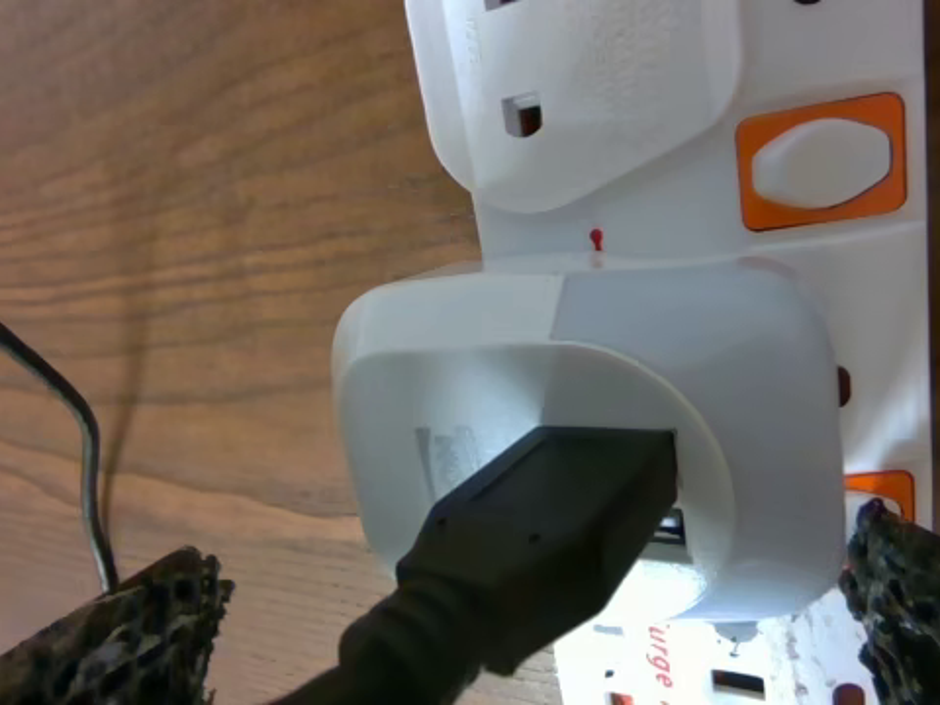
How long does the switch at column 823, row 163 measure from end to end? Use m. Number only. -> 0.018
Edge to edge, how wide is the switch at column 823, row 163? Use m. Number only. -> 0.011
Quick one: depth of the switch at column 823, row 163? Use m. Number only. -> 0.084
